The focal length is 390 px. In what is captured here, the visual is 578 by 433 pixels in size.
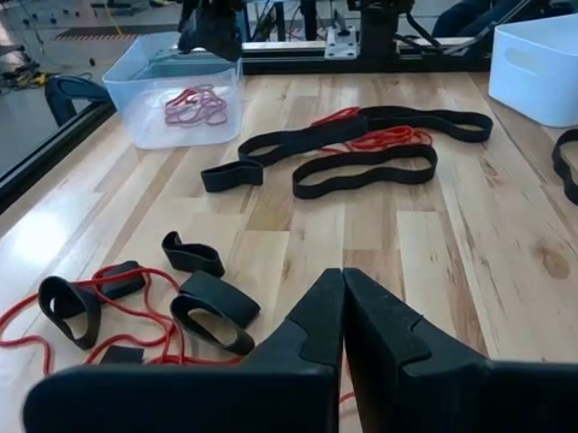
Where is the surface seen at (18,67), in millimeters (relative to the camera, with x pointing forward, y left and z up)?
(3524, 2364, 1303)

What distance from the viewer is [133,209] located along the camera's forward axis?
0.363 metres

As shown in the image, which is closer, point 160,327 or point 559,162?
point 160,327

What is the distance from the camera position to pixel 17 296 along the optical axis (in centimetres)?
28.9

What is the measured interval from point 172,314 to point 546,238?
0.911ft

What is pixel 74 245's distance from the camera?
1.080 feet

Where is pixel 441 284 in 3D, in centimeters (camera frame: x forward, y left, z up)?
(26.4, -10.6, -4.7)

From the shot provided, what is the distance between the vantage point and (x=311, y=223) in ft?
1.075

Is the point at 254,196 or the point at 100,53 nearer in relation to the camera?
the point at 254,196

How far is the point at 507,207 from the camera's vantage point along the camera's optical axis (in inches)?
12.66

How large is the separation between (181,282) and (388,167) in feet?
0.685

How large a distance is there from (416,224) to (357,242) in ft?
0.177

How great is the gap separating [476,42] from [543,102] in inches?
7.95

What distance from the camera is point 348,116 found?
453 millimetres

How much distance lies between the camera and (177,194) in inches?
14.86

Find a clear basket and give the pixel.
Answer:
(152, 89)

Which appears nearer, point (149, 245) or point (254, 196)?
point (149, 245)

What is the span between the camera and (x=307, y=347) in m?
0.062
